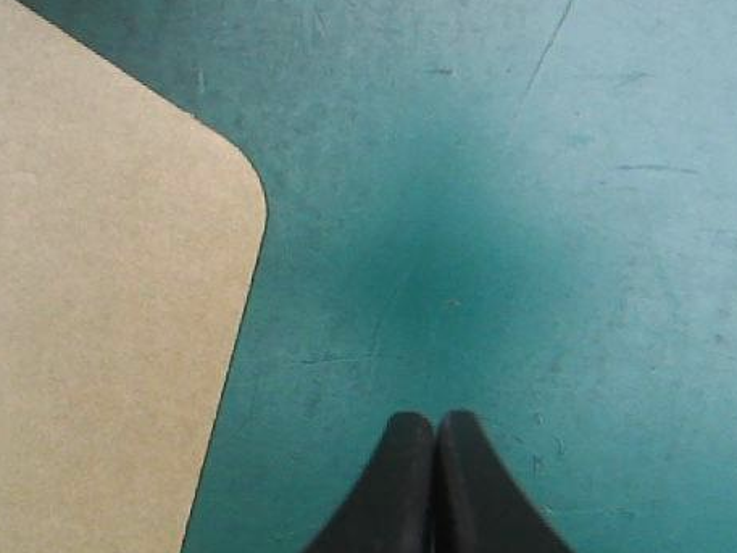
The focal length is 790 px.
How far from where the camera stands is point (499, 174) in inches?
7.34

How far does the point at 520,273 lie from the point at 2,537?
14.9cm

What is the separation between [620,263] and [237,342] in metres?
0.095

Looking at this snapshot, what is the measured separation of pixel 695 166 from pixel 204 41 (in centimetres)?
11.8

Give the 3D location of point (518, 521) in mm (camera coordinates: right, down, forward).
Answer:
(16, 27, 87)

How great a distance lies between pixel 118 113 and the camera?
191 millimetres

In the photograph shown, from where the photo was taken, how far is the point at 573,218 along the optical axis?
0.613ft

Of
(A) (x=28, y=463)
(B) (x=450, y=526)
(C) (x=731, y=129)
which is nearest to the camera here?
(B) (x=450, y=526)

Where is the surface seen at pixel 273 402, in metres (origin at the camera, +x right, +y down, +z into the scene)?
(-0.024, 0.031, 0.202)

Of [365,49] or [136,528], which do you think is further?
[136,528]

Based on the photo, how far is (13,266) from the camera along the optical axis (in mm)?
200

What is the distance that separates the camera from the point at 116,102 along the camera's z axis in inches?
7.50

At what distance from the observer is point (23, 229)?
0.198 m

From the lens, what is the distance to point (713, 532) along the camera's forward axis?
0.200 meters

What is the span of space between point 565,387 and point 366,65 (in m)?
0.092

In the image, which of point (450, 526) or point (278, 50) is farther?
point (278, 50)

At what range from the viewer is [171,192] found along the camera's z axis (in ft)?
0.635

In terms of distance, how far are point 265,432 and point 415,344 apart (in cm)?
4.4

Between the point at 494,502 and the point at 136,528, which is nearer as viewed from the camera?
the point at 494,502

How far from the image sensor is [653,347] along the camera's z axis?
19.2 cm

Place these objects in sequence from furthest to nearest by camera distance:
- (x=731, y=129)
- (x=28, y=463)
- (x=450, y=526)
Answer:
(x=28, y=463) → (x=731, y=129) → (x=450, y=526)

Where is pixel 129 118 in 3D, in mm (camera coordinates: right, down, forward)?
(-56, -37, 191)

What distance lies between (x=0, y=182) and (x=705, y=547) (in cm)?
19.5
